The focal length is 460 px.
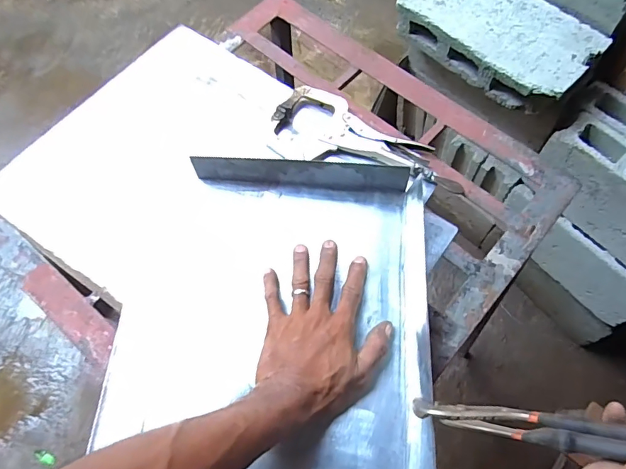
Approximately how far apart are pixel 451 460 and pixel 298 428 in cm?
90.5

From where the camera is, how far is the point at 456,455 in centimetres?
118.2

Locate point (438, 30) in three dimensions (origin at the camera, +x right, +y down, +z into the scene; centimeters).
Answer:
(26.0, -42.0, 94.0)

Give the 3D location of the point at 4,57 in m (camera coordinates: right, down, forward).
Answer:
(-1.186, -0.687, 1.901)

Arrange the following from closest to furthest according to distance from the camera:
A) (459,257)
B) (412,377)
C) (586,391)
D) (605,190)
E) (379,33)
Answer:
(412,377) → (459,257) → (605,190) → (586,391) → (379,33)

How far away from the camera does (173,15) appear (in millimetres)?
1982

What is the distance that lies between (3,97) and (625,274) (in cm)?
211.3

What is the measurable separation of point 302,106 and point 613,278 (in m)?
0.828

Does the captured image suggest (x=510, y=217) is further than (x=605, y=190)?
No

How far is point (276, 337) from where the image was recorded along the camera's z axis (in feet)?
1.560

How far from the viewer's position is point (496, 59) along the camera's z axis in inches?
34.37

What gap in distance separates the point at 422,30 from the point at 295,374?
82.5 cm

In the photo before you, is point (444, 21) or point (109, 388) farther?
point (444, 21)

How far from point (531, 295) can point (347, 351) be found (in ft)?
3.479

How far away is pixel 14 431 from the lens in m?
1.323

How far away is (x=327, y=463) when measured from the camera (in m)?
0.449

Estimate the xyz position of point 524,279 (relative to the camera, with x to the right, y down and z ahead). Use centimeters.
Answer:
(60.8, 12.9, 128.4)

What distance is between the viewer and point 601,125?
88.6 cm

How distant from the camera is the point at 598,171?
868mm

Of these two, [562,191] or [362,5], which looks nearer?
[562,191]

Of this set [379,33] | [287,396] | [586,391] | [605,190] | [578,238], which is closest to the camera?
[287,396]

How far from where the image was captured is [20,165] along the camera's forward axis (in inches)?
24.06

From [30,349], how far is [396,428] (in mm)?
1320
